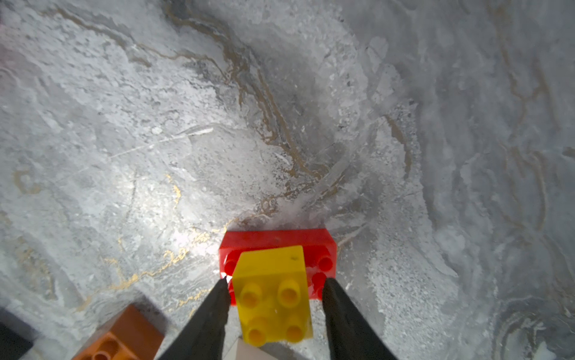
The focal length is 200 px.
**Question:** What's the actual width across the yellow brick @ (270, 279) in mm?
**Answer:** 29 mm

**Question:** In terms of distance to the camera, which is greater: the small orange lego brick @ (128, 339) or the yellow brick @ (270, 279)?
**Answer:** the small orange lego brick

